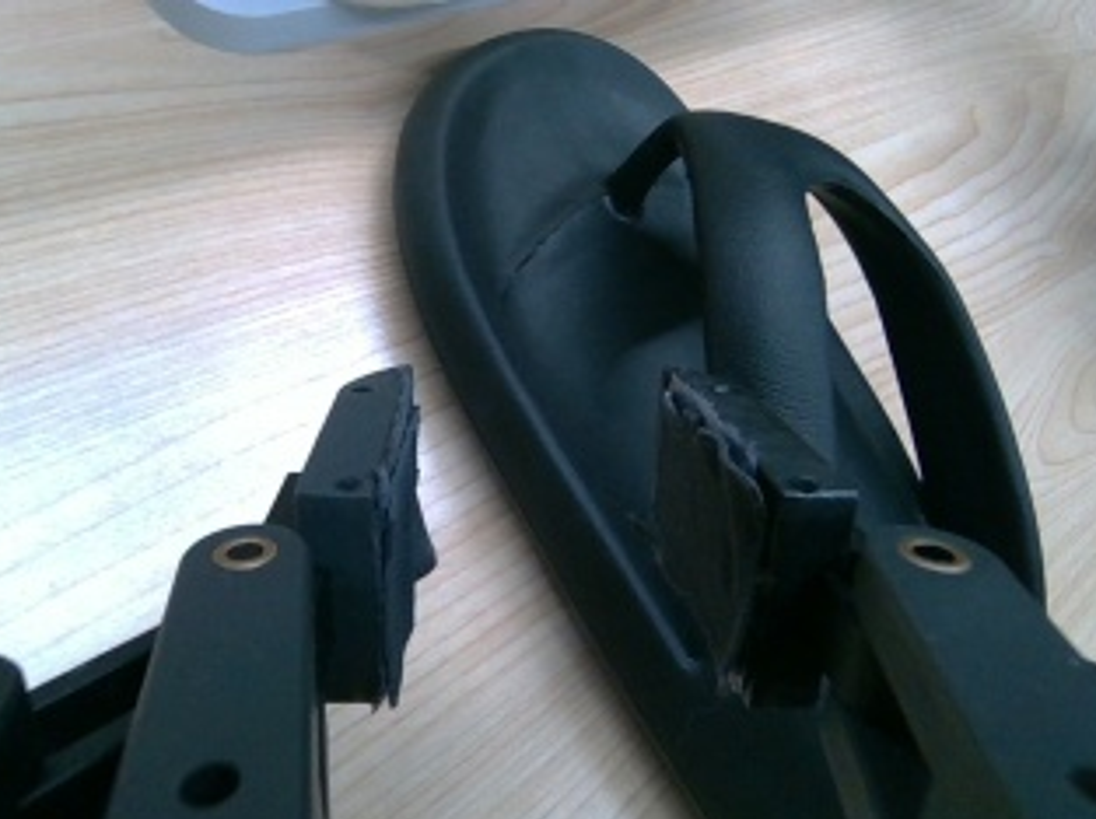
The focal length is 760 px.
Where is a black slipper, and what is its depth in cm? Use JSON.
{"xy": [614, 264], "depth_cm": 20.2}
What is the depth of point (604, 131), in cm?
21.3
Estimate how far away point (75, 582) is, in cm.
14.3
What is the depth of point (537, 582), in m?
0.178
